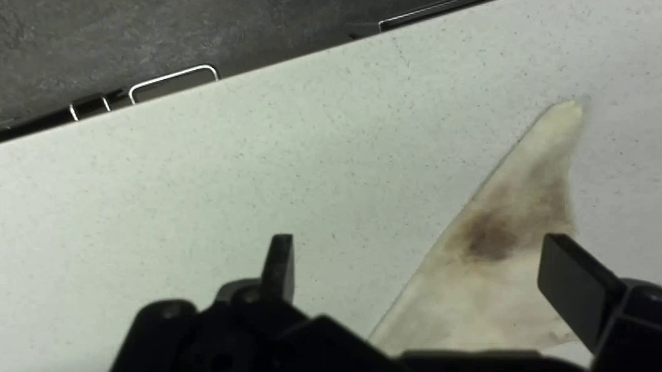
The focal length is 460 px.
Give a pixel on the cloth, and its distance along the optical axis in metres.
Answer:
(475, 301), 0.501 metres

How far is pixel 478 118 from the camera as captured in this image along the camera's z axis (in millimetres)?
437

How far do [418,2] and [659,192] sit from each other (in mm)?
957

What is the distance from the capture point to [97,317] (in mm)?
504

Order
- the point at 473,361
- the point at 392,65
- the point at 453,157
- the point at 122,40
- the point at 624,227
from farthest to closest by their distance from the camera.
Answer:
the point at 122,40
the point at 624,227
the point at 453,157
the point at 392,65
the point at 473,361

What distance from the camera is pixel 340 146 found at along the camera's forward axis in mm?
443

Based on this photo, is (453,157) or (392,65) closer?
(392,65)

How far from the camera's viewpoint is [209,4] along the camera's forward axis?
1261mm

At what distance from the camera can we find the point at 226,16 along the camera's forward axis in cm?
127.2

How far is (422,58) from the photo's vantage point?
41.7cm

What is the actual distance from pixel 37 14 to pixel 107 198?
1.12 meters

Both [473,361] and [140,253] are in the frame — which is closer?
[473,361]

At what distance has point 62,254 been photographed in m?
0.48

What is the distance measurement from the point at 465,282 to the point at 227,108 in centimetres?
30.6

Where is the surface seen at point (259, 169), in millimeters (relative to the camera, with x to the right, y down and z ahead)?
(-70, -17, 449)

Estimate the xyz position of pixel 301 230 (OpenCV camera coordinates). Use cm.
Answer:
(-3.0, 4.6, 47.3)

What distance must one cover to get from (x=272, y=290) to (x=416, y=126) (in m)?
0.34

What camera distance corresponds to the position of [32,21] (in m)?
1.27
